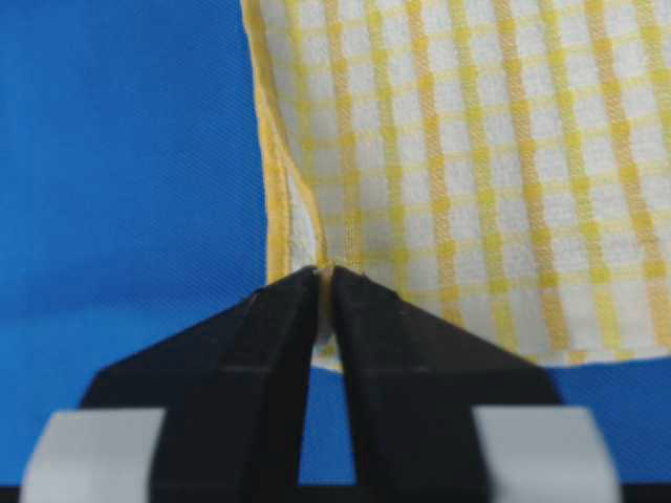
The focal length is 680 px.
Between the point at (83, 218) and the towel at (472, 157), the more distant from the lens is the point at (83, 218).
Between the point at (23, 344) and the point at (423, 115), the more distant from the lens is the point at (23, 344).
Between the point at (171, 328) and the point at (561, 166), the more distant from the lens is the point at (171, 328).
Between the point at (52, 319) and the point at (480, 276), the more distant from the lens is the point at (52, 319).
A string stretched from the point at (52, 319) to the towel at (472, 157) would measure 14.8 cm.
